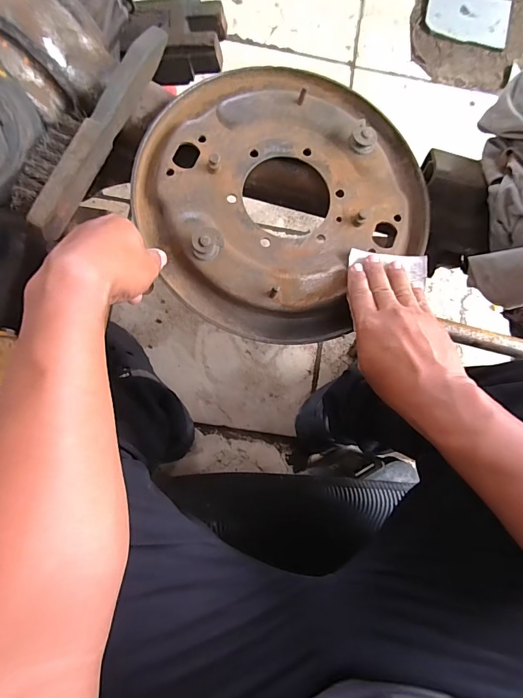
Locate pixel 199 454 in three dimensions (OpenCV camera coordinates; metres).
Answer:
(-0.112, 0.190, 0.700)

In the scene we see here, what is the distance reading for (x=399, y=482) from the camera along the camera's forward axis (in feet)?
1.666

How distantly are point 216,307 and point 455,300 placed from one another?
0.589 m

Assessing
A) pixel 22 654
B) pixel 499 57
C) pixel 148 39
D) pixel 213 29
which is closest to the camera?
pixel 22 654

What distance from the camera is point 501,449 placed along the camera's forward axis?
0.870 ft

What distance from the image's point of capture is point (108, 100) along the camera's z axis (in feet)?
1.215

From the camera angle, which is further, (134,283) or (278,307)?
(278,307)

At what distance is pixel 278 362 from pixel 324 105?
1.417 feet

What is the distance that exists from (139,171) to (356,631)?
461 millimetres

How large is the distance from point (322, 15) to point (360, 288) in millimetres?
814

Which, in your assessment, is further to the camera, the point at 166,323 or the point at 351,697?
the point at 166,323

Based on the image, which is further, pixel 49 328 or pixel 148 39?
pixel 148 39

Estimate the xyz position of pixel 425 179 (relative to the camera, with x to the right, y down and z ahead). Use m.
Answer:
(0.182, -0.189, 0.431)

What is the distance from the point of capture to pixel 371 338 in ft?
1.067

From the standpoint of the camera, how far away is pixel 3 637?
17.3 cm

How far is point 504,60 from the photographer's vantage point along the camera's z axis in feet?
2.827

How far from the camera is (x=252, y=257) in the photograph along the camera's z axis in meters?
0.382

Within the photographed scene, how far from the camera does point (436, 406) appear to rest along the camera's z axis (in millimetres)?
292

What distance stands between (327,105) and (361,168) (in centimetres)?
8.1

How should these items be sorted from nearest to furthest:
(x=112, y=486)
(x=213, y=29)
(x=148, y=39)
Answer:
(x=112, y=486), (x=148, y=39), (x=213, y=29)

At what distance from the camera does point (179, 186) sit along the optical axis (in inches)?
15.26

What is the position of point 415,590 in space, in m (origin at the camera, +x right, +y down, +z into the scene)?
(0.129, 0.203, 0.326)

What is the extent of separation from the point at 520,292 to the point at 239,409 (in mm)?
476
